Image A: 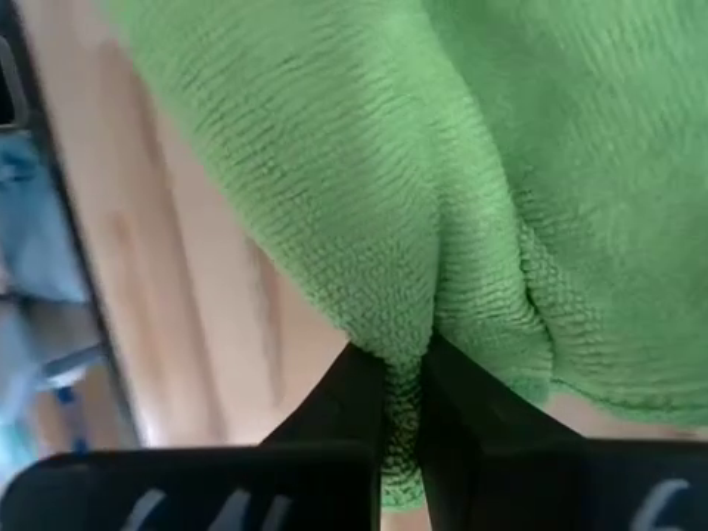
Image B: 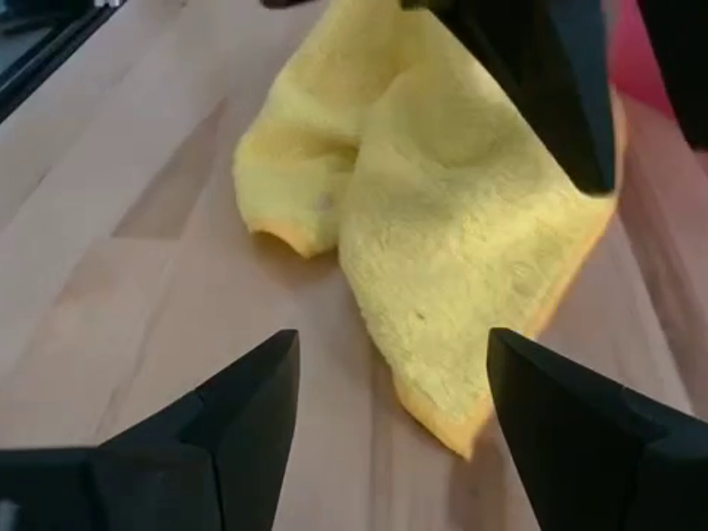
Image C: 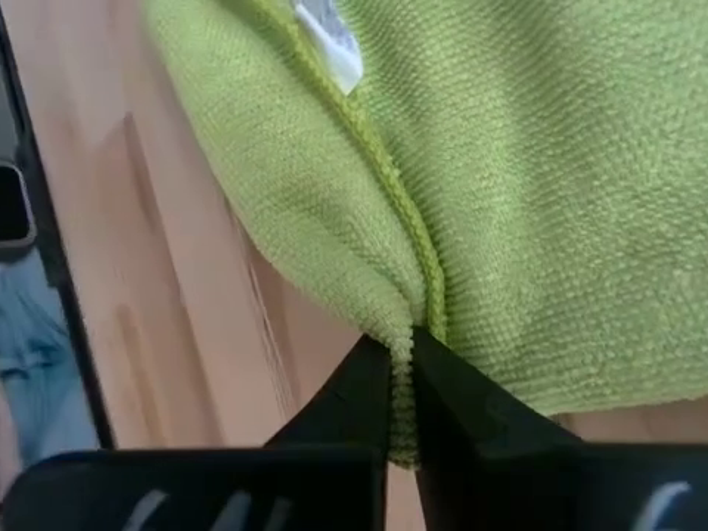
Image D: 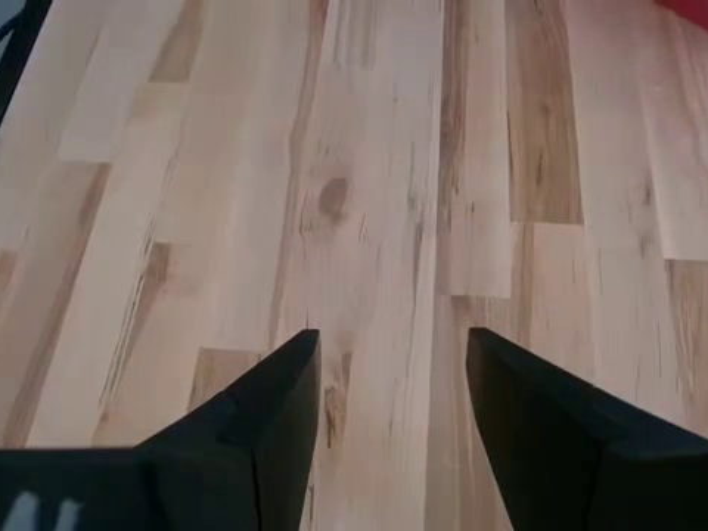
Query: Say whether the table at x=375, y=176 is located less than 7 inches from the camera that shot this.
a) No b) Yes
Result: a) No
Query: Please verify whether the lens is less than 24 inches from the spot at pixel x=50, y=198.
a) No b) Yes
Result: b) Yes
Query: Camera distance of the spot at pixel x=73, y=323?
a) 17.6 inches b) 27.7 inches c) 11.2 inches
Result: c) 11.2 inches
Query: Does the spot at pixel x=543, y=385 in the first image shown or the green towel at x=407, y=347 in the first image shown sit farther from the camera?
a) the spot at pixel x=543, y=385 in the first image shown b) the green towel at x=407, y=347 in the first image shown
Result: a) the spot at pixel x=543, y=385 in the first image shown
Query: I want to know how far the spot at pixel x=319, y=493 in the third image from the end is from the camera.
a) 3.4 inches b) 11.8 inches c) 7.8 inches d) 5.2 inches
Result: d) 5.2 inches
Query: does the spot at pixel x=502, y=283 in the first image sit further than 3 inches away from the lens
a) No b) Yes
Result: b) Yes
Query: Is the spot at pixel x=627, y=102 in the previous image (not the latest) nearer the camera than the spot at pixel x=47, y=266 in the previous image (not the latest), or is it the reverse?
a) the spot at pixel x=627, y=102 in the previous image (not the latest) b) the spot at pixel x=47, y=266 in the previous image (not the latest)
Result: a) the spot at pixel x=627, y=102 in the previous image (not the latest)
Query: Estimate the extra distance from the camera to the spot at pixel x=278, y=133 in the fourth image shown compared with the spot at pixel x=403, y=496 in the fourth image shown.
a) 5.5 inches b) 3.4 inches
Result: b) 3.4 inches
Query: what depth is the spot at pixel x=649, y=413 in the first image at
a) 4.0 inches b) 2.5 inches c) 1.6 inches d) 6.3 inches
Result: a) 4.0 inches
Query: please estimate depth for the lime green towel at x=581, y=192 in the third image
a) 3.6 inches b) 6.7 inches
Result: a) 3.6 inches
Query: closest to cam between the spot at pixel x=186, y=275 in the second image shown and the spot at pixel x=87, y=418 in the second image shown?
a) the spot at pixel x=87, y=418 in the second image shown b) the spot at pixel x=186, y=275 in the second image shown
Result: a) the spot at pixel x=87, y=418 in the second image shown
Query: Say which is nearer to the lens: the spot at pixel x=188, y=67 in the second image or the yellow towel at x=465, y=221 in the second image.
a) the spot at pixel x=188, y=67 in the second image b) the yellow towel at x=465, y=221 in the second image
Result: b) the yellow towel at x=465, y=221 in the second image
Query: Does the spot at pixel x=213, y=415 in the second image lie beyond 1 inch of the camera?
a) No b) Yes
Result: b) Yes
